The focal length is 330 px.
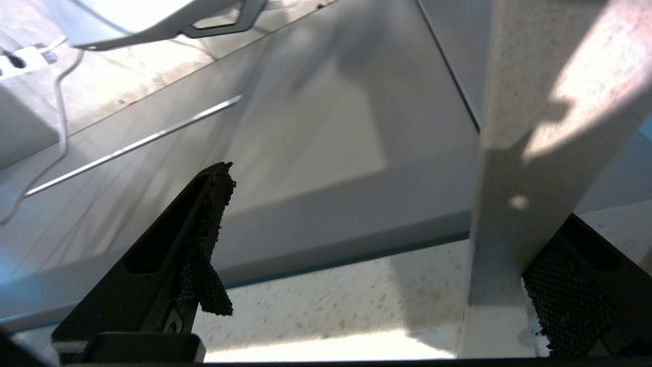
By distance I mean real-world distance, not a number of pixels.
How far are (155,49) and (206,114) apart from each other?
0.464 m

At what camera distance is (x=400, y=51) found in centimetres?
39.0

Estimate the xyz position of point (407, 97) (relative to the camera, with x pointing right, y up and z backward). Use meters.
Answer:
(0.076, 0.083, -0.308)

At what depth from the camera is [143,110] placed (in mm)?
804

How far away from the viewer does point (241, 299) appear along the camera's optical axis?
0.624 feet

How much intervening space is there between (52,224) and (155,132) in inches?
8.69

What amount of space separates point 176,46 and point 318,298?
89.3cm

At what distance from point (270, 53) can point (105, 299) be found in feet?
2.144

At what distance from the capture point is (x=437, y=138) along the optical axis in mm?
250

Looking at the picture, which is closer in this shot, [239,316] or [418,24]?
[239,316]

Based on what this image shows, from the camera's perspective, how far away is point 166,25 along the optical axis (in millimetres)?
626

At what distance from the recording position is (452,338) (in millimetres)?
133

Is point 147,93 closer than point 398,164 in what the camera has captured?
No

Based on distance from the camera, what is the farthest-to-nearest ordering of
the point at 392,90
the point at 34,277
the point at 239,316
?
the point at 34,277, the point at 392,90, the point at 239,316

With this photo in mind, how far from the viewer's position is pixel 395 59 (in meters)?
0.379

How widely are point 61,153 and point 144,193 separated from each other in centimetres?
65.6

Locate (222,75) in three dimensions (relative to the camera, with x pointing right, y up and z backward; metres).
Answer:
(-0.223, 0.236, -0.701)

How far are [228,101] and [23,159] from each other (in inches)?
39.78

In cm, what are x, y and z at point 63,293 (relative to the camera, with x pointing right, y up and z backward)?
(-27.3, -11.1, -33.7)

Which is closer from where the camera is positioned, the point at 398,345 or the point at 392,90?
the point at 398,345

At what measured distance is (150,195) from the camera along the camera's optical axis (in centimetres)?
41.5

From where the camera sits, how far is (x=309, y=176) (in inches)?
11.37

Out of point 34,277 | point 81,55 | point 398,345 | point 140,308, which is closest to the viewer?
point 140,308
